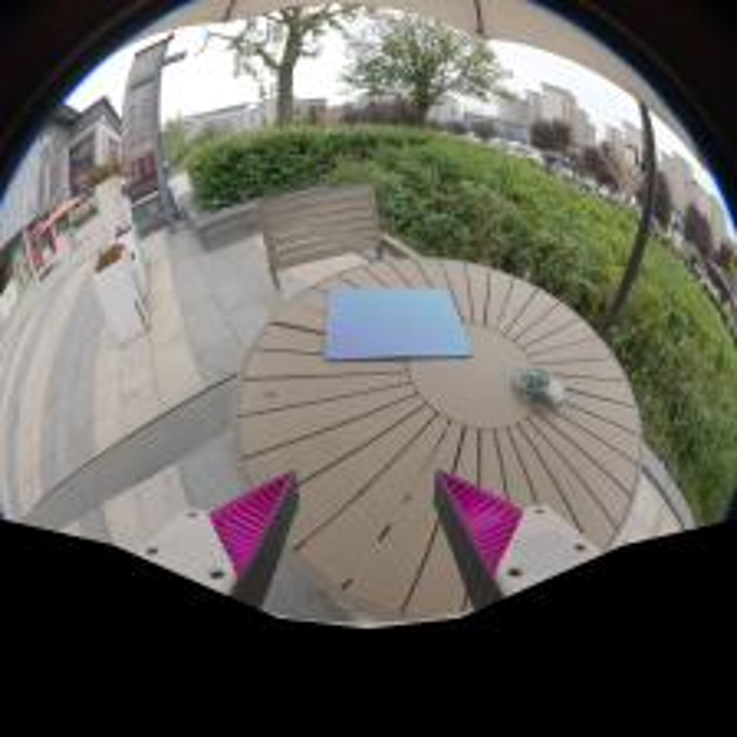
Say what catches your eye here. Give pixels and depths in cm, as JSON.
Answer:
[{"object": "light blue mouse mat", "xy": [399, 320], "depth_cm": 55.6}, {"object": "small grey mouse", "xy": [541, 389], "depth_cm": 41.2}, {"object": "round slatted wooden table", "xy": [363, 445], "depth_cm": 38.5}, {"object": "green hedge", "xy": [495, 199], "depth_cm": 170.6}, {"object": "wooden chair", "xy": [320, 231], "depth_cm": 103.5}]

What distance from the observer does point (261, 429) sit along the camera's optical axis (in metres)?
0.393

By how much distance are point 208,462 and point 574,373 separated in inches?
53.95

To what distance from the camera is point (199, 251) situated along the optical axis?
2.582 m

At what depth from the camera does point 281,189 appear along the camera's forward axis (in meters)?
2.809

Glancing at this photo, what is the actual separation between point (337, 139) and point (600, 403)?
3856 mm

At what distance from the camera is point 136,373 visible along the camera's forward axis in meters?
1.420

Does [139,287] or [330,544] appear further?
[139,287]

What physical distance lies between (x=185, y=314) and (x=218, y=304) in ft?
0.924

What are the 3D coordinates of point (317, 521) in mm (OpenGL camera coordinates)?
(-62, -185, -307)

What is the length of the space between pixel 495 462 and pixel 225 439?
1.200m

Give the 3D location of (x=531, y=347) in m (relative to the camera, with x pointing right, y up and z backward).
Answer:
(0.331, 0.042, -0.521)

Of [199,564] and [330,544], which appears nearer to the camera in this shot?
[199,564]

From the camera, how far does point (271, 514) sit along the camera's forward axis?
10.7 cm

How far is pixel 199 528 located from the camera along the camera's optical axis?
8.2 centimetres

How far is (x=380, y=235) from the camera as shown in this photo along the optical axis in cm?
114.7

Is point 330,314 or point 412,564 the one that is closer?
point 412,564

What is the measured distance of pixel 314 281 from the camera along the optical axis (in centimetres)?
205.3
